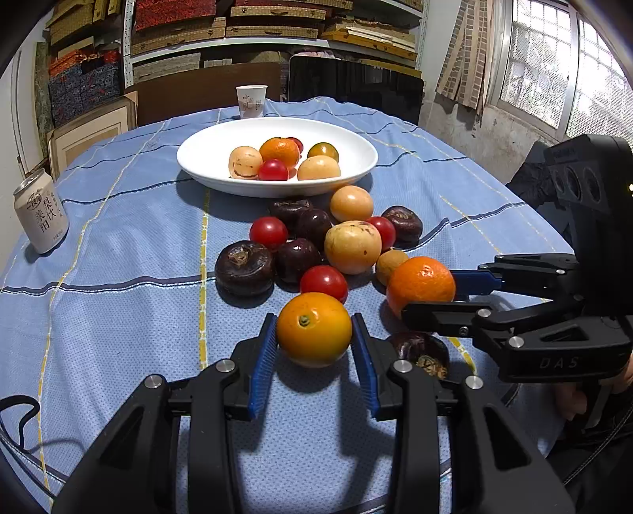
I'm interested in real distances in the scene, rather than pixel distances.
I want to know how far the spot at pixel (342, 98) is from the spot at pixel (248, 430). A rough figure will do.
around 61in

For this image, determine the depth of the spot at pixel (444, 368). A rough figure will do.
around 4in

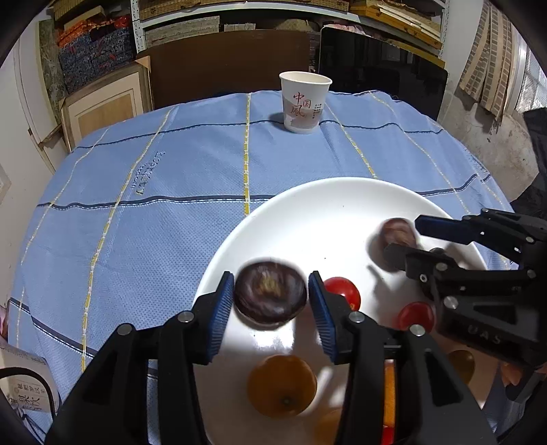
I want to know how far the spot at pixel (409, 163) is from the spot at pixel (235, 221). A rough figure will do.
around 10in

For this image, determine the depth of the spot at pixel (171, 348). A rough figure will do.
around 2in

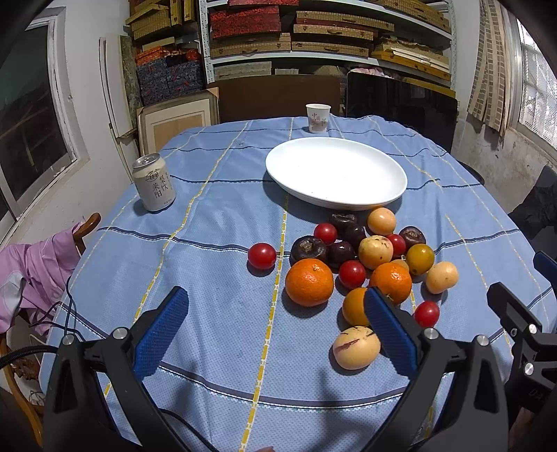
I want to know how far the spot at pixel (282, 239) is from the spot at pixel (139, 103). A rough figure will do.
around 69in

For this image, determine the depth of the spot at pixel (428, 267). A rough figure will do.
around 8in

